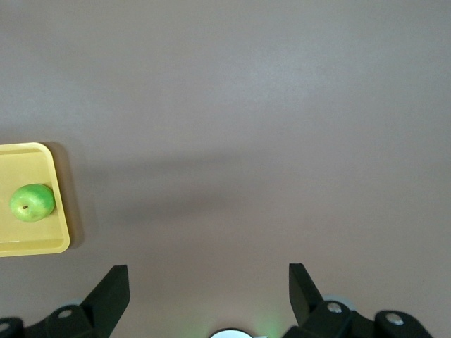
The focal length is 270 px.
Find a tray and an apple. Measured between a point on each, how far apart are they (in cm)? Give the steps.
Tray: pixel (27, 163), depth ≈ 61.9 cm
Apple: pixel (32, 202), depth ≈ 57.3 cm
Offset in the image plane ≈ 9.5 cm
Depth offset = 61.9 - 57.3 = 4.6 cm
Total distance = √(offset in the image plane² + depth offset²) = √(9.5² + 4.6²) = 10.6 cm
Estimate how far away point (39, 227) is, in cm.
65.3
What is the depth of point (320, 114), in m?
0.579
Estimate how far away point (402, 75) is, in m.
0.556
